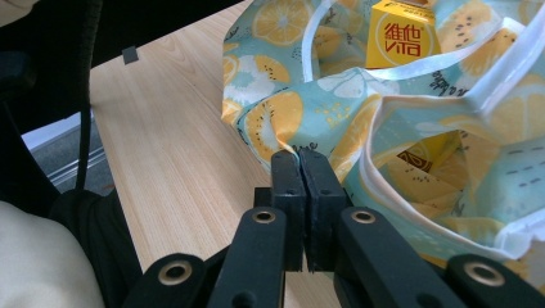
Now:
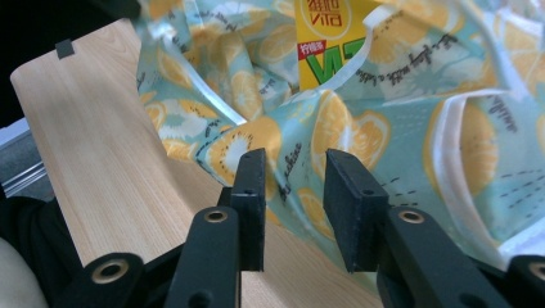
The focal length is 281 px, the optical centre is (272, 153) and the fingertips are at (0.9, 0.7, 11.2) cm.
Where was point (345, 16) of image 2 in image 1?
[425, 47]
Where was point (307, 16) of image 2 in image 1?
[382, 42]
